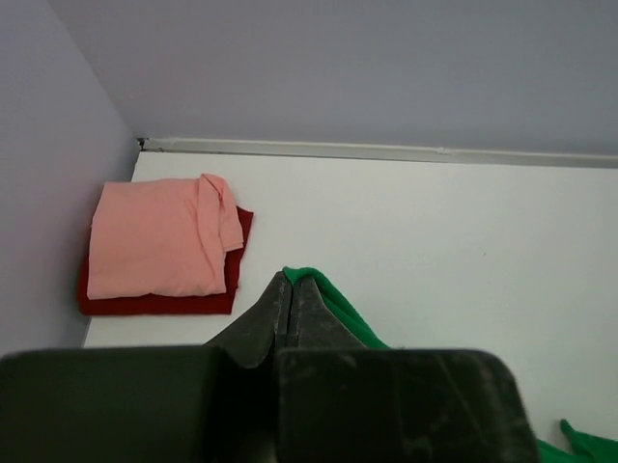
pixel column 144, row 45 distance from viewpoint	0.57 meters
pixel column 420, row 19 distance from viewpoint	0.51 meters
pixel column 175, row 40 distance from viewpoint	0.56 meters
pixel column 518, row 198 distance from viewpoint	0.69 meters
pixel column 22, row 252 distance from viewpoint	0.49 meters
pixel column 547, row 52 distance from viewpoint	0.55 meters
